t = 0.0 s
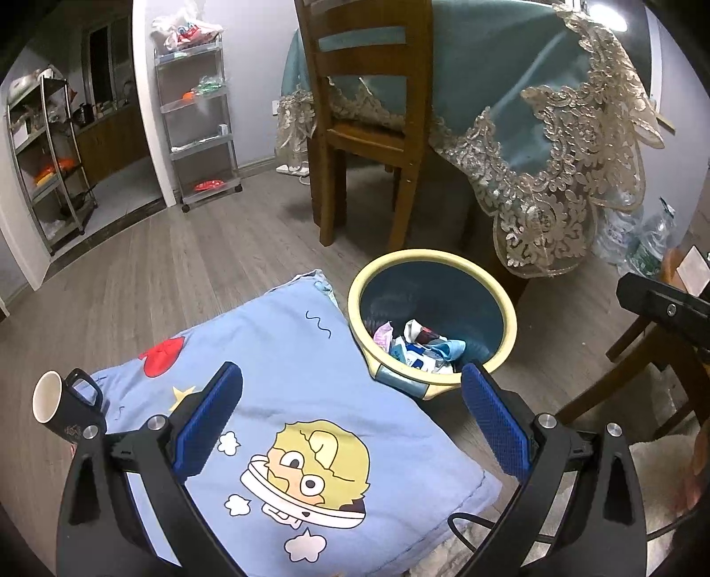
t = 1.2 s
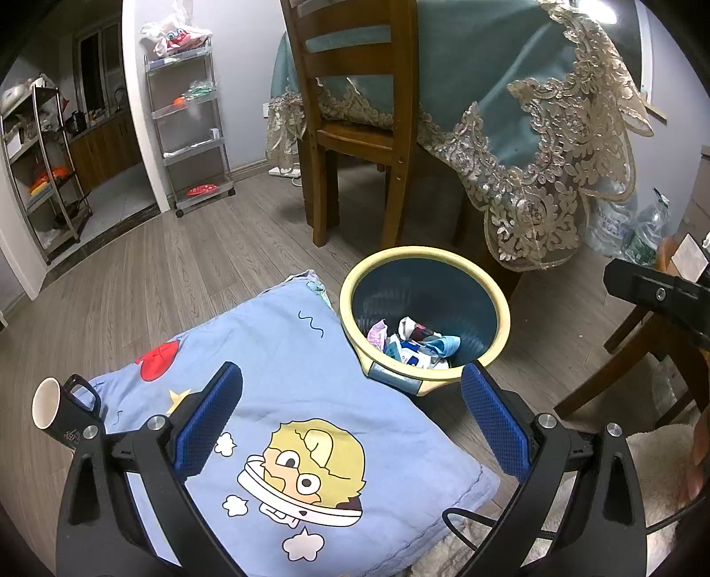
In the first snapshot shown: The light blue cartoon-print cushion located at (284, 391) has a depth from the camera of 32 cm.
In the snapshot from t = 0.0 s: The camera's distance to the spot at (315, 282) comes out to 49 cm.
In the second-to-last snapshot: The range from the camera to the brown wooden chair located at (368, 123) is 60 cm.
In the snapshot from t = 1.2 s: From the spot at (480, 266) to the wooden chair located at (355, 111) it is 47 cm.
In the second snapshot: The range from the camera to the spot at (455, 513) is 21 cm.
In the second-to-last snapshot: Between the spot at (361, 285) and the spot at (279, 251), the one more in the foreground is the spot at (361, 285).
